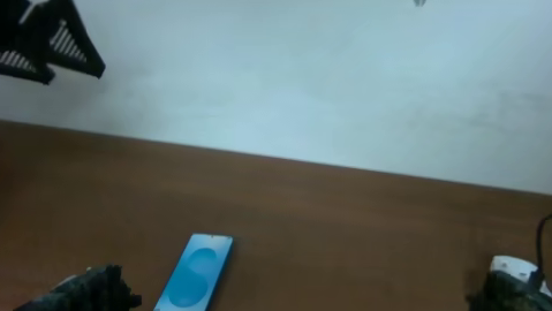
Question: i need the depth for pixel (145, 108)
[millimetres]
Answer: 854 mm

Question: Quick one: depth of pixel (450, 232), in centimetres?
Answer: 60.4 cm

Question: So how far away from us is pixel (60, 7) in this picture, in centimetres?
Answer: 33.5 cm

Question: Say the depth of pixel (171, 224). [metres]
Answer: 0.673 m

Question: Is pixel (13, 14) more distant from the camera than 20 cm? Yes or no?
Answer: Yes

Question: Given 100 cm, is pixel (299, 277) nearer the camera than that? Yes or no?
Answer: Yes

